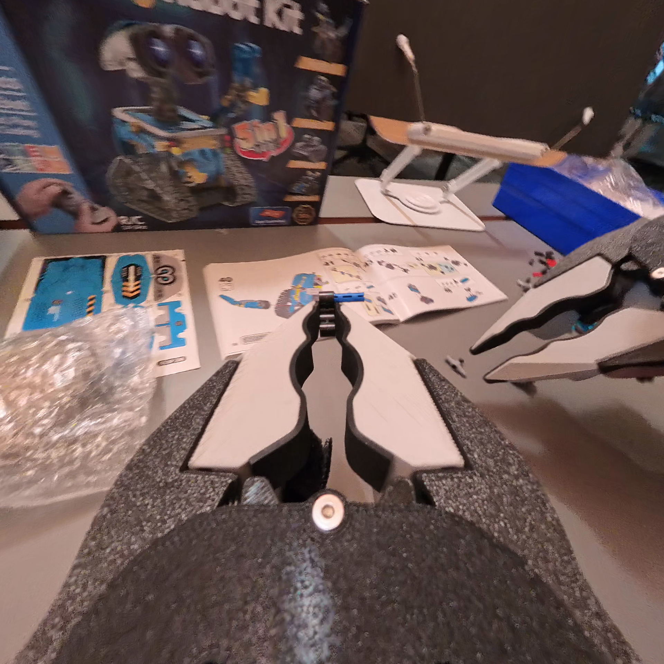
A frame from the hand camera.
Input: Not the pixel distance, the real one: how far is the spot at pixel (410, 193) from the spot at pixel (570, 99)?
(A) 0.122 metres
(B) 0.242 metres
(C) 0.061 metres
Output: (B)
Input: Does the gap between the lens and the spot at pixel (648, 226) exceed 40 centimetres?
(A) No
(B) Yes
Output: (A)
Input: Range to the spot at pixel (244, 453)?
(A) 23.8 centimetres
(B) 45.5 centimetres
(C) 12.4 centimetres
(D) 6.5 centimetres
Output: (D)
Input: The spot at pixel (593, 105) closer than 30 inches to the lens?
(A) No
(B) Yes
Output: (B)
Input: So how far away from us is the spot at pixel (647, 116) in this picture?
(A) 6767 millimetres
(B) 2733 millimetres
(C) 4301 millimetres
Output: (B)
